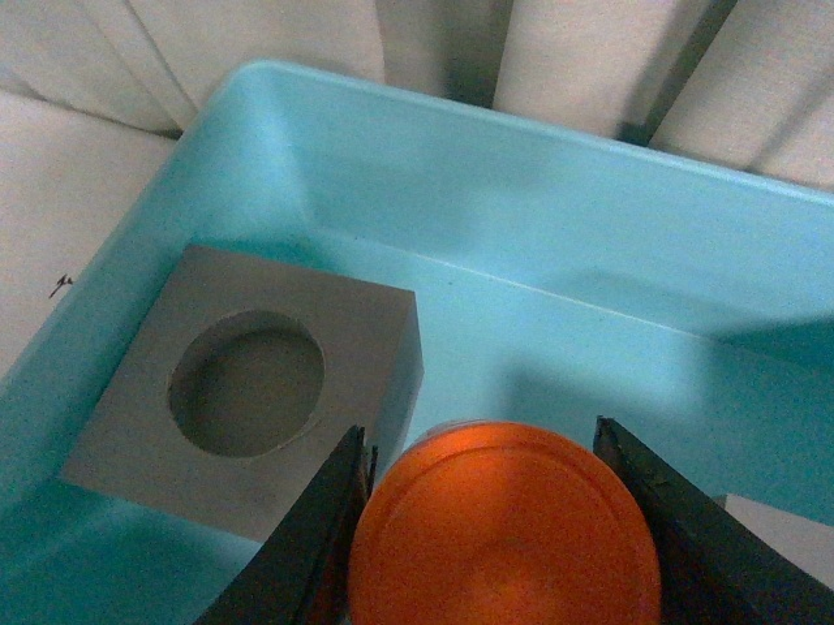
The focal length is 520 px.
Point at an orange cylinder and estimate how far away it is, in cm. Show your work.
Pixel: (502, 527)
Edges: (359, 523), (645, 523)
Size in pixels = 645 − 359 = 286 px
Physical size ≈ 4.1 cm
Depth = focal length × physical size ÷ size in pixels = 520 × 4.1 ÷ 286 = 7.5 cm
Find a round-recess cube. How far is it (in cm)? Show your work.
Pixel: (249, 388)
Edges: (211, 525), (291, 265)
Size in pixels = √((291 − 211)² + (525 − 265)²) = 272 px
Physical size ≈ 8.8 cm
Depth = focal length × physical size ÷ size in pixels = 520 × 8.8 ÷ 272 = 16.8 cm
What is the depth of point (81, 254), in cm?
29.5
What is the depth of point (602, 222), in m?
0.212
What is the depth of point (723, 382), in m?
0.247
